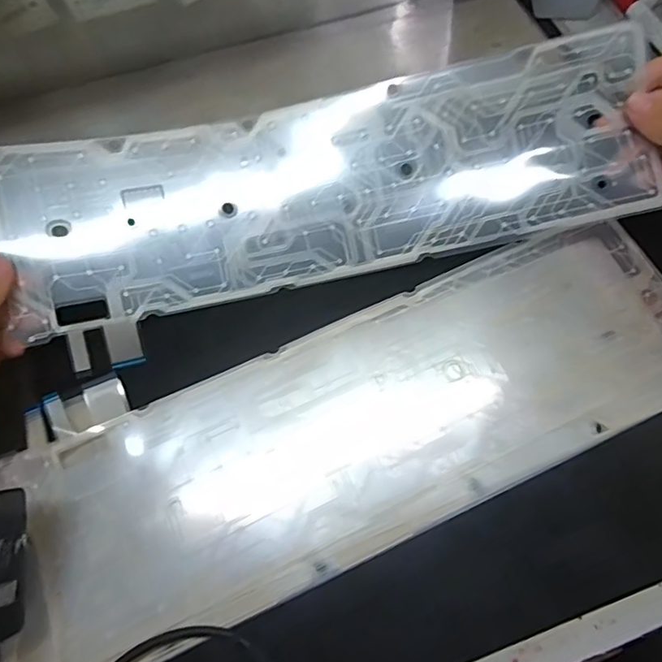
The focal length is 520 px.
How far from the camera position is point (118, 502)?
12.37 inches

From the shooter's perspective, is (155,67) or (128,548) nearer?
(128,548)

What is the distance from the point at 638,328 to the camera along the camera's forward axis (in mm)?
335

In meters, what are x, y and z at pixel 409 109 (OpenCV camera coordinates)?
(0.054, -0.150, 0.342)

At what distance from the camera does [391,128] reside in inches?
13.61

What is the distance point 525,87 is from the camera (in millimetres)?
331

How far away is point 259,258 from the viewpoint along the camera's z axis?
359 mm

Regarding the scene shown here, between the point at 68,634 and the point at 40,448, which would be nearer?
the point at 68,634

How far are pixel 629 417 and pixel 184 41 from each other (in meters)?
0.419

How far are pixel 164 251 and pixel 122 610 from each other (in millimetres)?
215

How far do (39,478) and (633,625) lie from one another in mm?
347

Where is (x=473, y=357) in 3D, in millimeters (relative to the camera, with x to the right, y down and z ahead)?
(94, 17, 335)

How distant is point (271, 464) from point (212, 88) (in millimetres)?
322

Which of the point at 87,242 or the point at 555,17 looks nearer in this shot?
the point at 87,242

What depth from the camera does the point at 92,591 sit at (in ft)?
0.990

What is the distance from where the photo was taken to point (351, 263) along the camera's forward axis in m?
0.358

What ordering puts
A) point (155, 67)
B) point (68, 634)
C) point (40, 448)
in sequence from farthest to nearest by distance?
1. point (155, 67)
2. point (40, 448)
3. point (68, 634)

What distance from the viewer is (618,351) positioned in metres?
0.330

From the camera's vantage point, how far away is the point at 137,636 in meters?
0.293

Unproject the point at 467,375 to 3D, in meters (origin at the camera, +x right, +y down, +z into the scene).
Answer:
(0.089, 0.028, 0.332)

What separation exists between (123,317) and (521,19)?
0.384 metres

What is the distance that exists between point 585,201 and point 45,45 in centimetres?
39.2

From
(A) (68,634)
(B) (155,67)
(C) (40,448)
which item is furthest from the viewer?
(B) (155,67)
